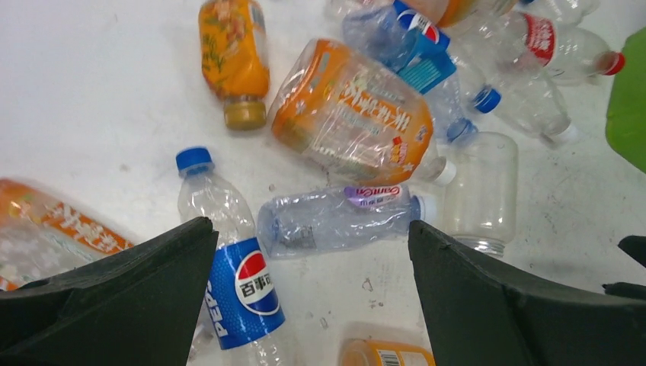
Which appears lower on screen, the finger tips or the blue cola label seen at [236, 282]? the blue cola label seen at [236, 282]
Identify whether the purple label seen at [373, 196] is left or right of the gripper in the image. right
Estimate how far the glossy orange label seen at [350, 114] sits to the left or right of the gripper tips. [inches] right by 1.2 in
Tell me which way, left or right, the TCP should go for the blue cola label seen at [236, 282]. left
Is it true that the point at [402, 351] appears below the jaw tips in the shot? yes
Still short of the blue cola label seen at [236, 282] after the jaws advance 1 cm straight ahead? yes
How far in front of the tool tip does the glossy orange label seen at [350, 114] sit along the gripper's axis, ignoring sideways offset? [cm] 16.5 cm
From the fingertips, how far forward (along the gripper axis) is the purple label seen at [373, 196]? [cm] 12.5 cm
